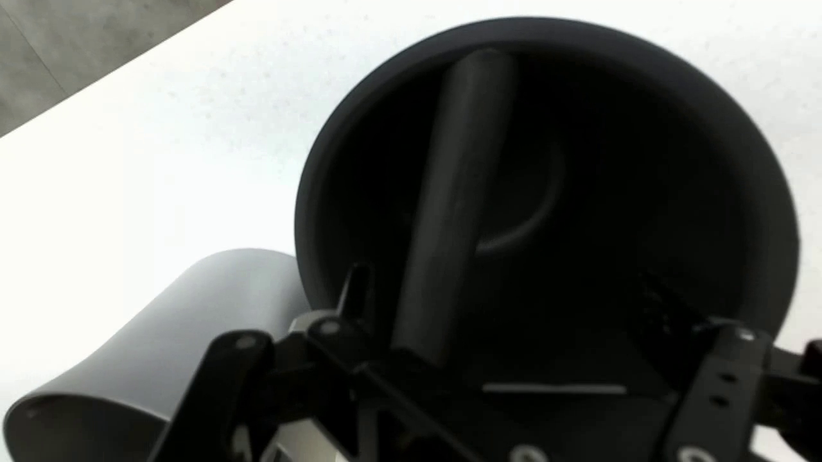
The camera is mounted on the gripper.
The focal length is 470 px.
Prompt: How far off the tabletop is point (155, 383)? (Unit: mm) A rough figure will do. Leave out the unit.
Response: 153

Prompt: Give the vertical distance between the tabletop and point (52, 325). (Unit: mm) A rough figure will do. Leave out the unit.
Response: 0

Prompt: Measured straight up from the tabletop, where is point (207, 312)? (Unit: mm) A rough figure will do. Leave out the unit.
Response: 89

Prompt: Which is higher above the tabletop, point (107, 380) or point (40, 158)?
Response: point (107, 380)

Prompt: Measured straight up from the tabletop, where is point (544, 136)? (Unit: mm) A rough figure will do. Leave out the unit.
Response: 32

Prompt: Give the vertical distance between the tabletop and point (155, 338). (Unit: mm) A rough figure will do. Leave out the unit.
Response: 117

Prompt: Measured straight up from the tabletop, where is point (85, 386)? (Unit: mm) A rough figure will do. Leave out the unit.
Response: 159

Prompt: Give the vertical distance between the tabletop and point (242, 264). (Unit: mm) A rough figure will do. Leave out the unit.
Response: 27

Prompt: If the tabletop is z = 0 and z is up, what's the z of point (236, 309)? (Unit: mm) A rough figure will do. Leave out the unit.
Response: 80

